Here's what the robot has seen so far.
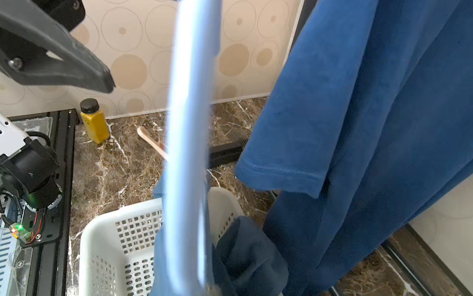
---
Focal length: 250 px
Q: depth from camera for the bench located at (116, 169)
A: 56.7cm
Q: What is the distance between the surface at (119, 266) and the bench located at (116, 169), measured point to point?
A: 23.5cm
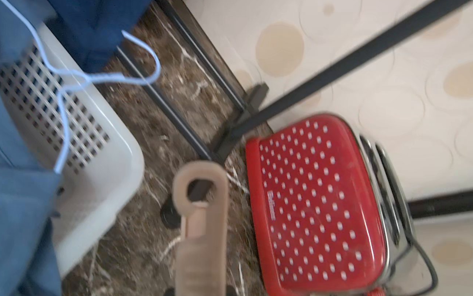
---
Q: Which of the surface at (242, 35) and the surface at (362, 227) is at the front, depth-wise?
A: the surface at (362, 227)
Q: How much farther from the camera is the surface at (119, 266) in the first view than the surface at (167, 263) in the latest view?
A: 9.7cm
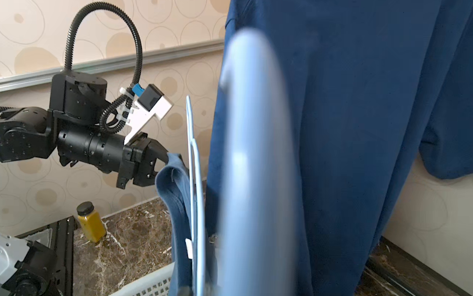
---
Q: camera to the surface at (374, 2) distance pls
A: 30.5cm
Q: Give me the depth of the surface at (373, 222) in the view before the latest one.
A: 33.5cm
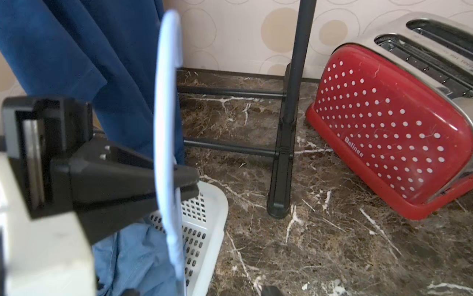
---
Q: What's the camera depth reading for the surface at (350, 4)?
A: 56.2cm
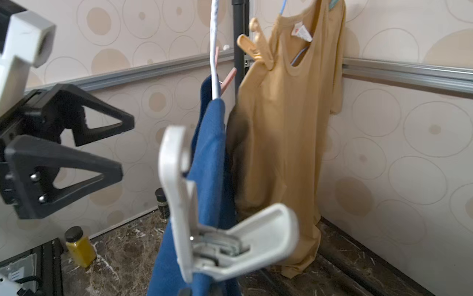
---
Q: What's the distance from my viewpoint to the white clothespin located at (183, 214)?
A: 7.0cm
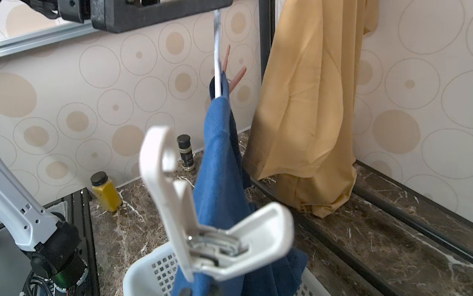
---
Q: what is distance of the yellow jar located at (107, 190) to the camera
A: 61.0cm
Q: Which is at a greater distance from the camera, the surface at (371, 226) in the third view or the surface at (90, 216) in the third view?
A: the surface at (90, 216) in the third view
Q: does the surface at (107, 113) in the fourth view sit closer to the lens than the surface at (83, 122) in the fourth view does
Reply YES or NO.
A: NO
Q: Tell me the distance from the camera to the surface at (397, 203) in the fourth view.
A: 44.8cm
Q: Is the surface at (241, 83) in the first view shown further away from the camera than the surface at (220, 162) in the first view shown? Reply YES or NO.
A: YES
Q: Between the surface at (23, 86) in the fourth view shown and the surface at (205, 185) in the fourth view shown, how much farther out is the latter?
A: 17.6cm
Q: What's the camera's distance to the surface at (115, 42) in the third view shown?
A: 65.1cm
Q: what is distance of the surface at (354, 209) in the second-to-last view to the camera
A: 72.7cm
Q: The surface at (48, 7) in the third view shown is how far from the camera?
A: 54.4cm
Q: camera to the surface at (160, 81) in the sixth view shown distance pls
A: 73.9cm
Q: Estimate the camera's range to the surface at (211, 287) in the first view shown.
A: 8.8cm
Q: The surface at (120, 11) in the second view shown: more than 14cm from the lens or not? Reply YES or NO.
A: YES
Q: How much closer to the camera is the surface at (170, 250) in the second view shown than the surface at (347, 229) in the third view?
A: 10.0cm
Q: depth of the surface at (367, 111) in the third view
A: 35.6cm
